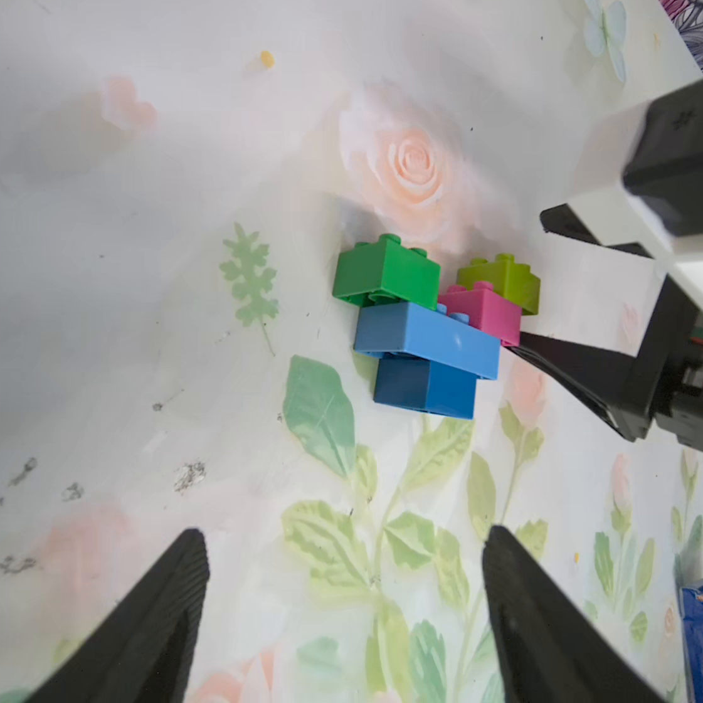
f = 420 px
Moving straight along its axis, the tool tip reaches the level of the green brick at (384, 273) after 0.095 m.
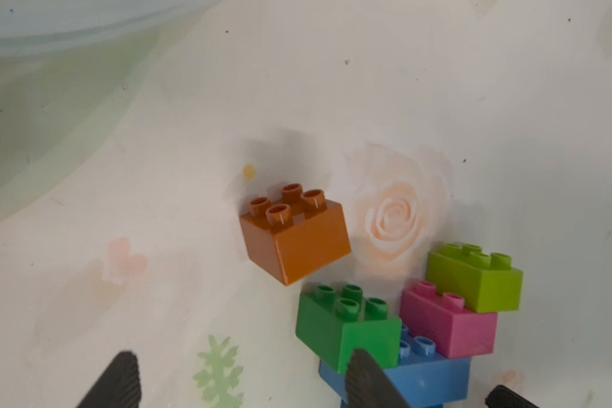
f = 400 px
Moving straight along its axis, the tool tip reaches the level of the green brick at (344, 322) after 0.056 m.
